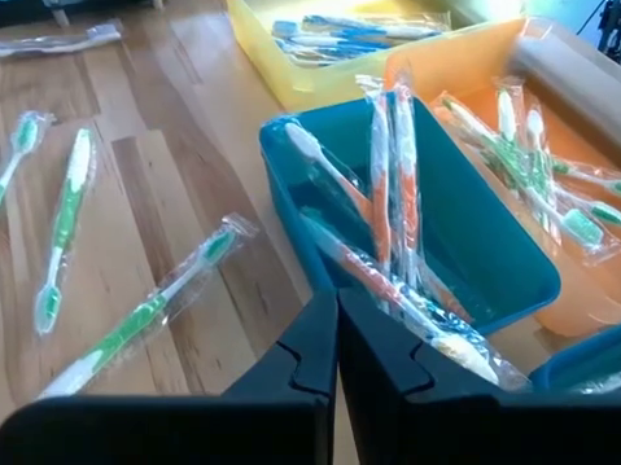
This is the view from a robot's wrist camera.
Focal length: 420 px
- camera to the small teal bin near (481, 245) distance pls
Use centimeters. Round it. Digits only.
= 28
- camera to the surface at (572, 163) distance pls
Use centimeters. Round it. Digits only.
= 36
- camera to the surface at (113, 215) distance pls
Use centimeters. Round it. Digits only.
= 32
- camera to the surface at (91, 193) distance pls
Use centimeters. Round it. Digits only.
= 33
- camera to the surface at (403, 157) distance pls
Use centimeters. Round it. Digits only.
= 29
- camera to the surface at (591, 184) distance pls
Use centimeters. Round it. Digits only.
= 36
